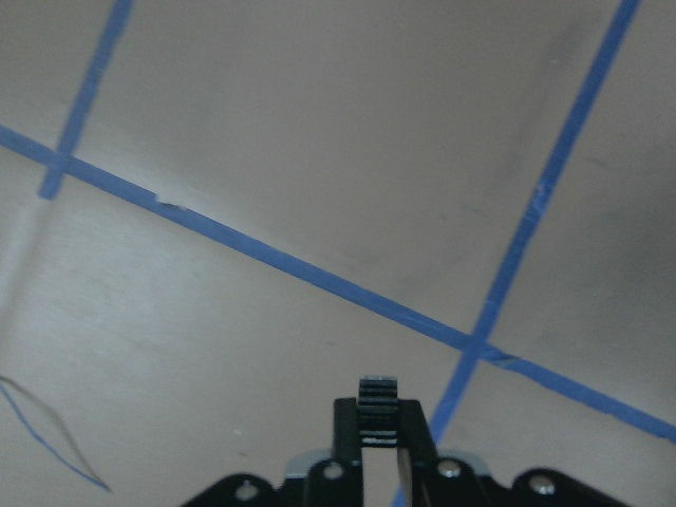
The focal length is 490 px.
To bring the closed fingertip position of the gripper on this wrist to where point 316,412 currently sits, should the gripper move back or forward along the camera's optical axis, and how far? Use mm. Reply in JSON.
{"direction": "forward", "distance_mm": 117}

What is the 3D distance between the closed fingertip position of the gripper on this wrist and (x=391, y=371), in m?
0.117

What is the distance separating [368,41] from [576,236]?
0.508 ft

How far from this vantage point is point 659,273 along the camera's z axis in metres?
0.271

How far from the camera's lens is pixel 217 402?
27.7 centimetres

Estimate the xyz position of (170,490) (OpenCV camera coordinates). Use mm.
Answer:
(-97, 136, 281)

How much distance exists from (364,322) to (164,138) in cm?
14.8

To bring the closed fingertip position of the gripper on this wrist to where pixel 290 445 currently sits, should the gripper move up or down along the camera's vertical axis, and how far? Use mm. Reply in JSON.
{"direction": "down", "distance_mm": 51}

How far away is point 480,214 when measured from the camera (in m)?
0.269

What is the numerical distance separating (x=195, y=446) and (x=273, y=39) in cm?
22.9

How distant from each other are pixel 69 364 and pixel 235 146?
154 millimetres

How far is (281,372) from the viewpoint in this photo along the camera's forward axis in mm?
275

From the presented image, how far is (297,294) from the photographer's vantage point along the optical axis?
0.272 meters

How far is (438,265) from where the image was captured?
0.271m

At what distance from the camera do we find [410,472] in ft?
0.397

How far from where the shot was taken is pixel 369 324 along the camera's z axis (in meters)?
0.273

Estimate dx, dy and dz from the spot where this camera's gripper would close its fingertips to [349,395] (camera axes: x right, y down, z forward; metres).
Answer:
(-0.007, 0.022, 0.116)

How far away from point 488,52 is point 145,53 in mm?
184

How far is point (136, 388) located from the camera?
10.87 inches

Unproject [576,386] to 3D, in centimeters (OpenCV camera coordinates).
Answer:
(13.3, 7.5, 27.6)

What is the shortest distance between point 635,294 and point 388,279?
0.138m

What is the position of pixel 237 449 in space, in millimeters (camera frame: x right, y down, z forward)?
(-58, 111, 279)
